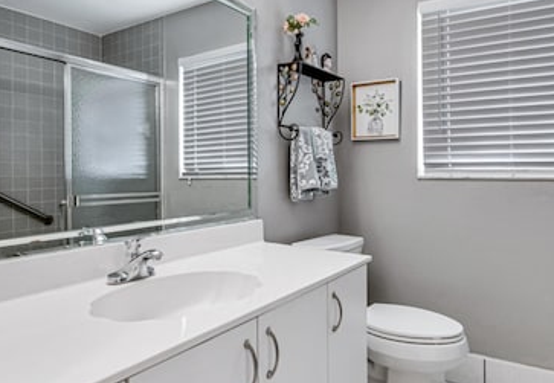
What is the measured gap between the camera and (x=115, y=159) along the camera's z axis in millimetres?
1343

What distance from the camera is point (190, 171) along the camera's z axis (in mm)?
1603

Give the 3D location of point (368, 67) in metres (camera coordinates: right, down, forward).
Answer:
(0.52, -0.70, 2.35)

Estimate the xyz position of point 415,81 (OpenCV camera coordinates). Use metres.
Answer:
(0.74, -0.59, 2.21)

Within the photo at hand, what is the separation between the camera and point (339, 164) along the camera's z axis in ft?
8.11

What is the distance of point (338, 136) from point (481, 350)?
133 centimetres

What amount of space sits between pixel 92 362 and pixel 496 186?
1.89 meters

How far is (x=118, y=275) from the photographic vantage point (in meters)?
1.22

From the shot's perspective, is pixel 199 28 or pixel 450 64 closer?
pixel 199 28

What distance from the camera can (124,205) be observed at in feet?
4.50

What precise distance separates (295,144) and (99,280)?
3.55 feet

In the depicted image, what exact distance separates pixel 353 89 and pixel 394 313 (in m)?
1.23

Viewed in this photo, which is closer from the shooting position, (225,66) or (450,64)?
(225,66)

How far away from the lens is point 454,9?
2088 mm

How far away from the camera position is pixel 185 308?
1334 mm

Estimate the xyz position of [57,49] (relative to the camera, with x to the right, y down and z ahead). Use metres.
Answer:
(-0.59, -0.39, 1.17)

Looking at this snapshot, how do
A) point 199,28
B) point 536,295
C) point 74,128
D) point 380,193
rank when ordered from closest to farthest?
point 74,128, point 199,28, point 536,295, point 380,193

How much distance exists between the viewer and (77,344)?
2.66ft

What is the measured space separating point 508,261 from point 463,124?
27.6 inches

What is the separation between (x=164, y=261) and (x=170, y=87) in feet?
1.96

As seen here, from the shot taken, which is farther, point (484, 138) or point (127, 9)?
point (484, 138)

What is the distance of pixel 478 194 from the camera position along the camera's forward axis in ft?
6.75

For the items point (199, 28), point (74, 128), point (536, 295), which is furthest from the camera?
point (536, 295)
